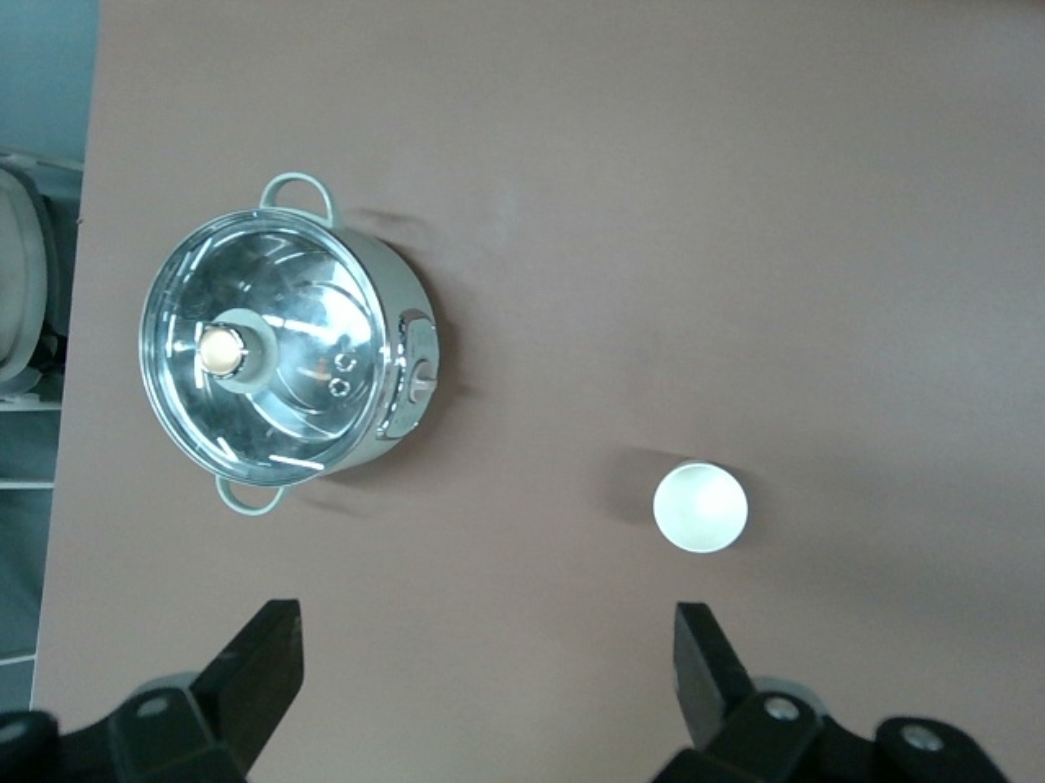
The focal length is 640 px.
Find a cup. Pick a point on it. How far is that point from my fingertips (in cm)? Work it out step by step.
Where the fingertips would meet: pixel (487, 637), depth ≈ 16.4 cm
Cup: pixel (698, 501), depth ≈ 55.1 cm
Forward = object depth − fingertip depth = 55.1 − 16.4 = 38.7 cm
Right of the fingertips ≈ 15.9 cm
Down from the fingertips ≈ 2.8 cm
Distance = √(forward² + right² + down²) = √(38.7² + 15.9² + 2.8²) = 41.9 cm
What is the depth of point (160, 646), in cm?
76.1
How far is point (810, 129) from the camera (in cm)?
56.9
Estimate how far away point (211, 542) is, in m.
0.73
